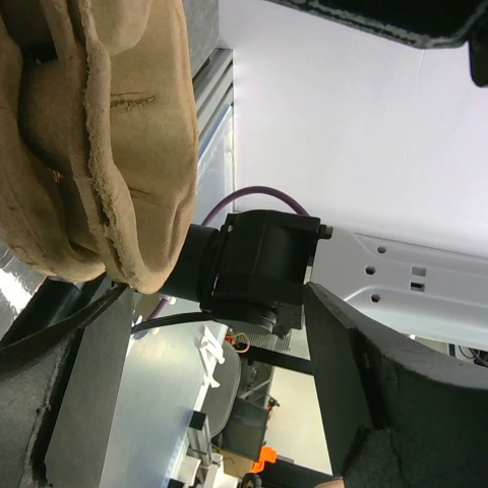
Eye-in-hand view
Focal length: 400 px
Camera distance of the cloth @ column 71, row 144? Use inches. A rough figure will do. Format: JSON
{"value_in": 4}
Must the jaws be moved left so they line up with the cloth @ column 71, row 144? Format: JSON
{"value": true}
